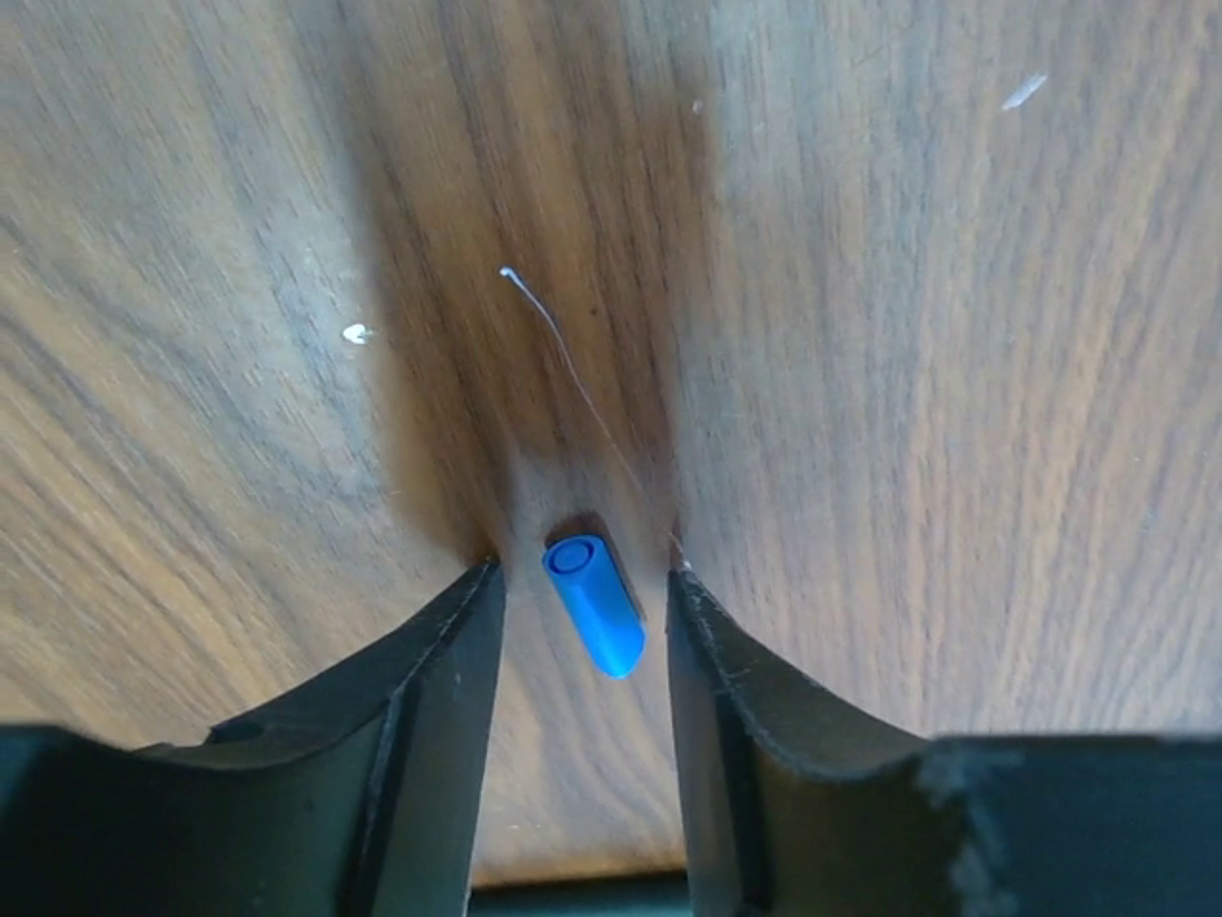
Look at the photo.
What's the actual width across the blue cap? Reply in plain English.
Roughly 1.3 cm.
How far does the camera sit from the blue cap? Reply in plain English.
I'd say 14.3 cm.
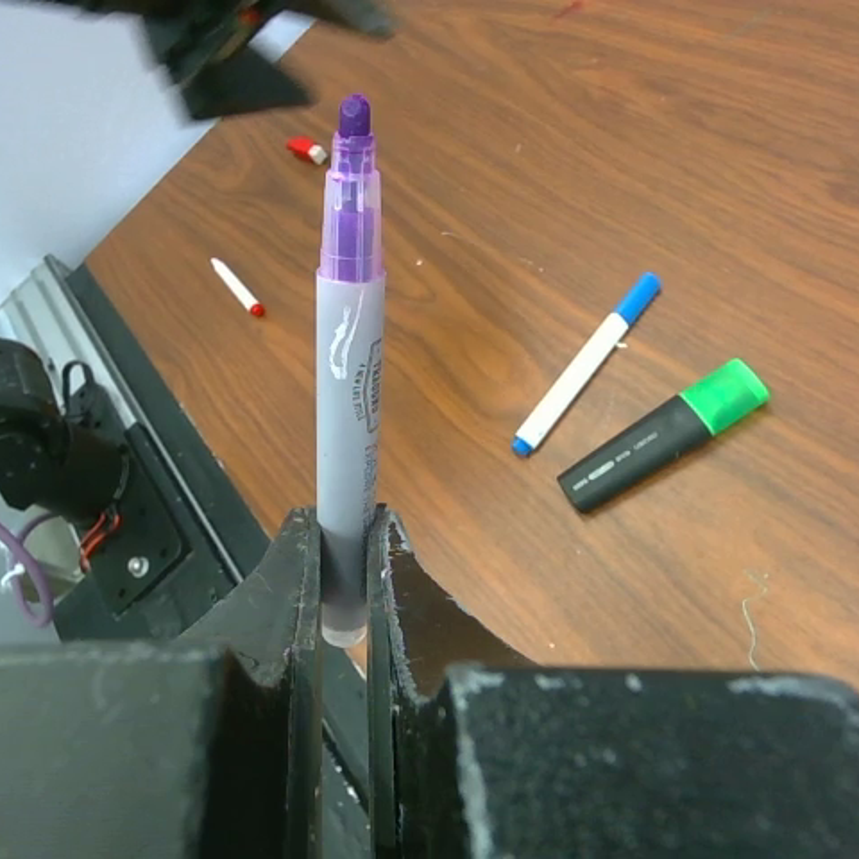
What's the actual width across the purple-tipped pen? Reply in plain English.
Roughly 1.1 cm.
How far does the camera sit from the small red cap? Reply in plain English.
I'd say 56.7 cm.
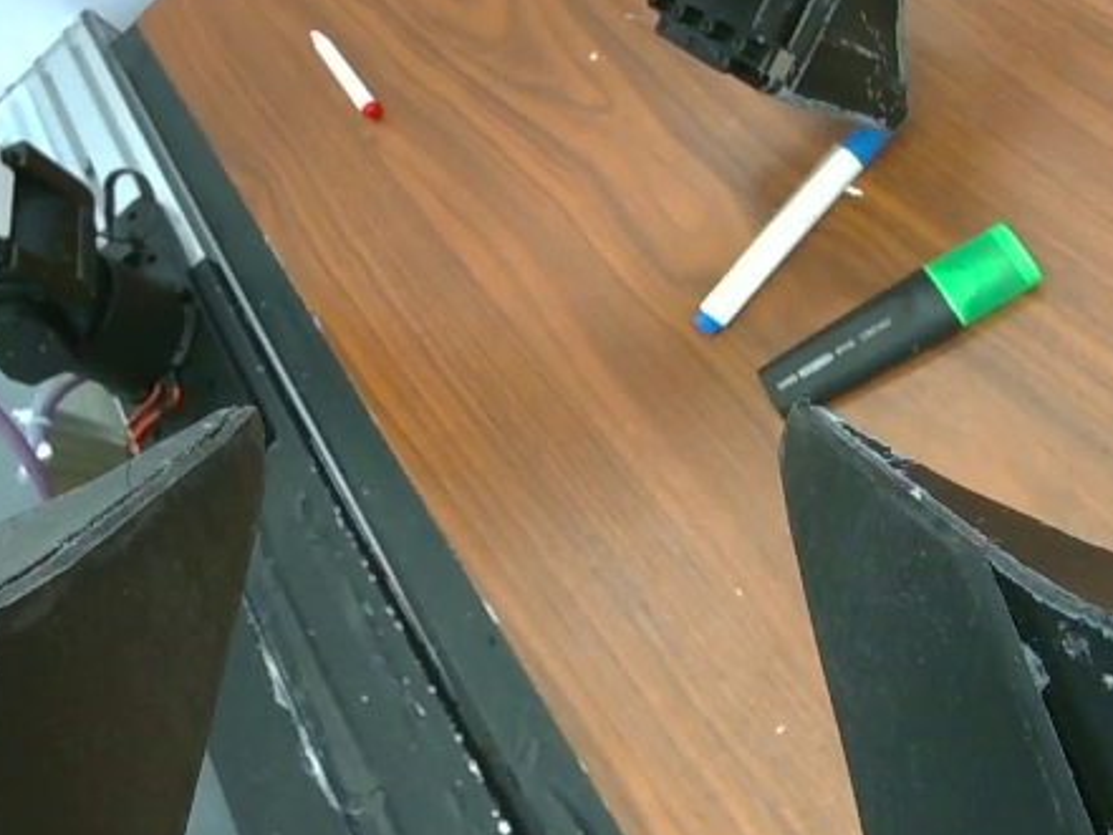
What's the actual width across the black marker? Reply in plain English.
Roughly 2.5 cm.
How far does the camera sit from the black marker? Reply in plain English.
I'd say 37.1 cm.
